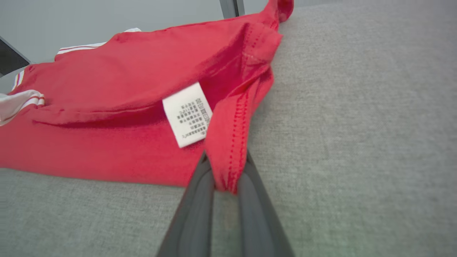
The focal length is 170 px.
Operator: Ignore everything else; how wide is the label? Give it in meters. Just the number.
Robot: 0.025
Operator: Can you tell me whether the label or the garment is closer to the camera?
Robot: label
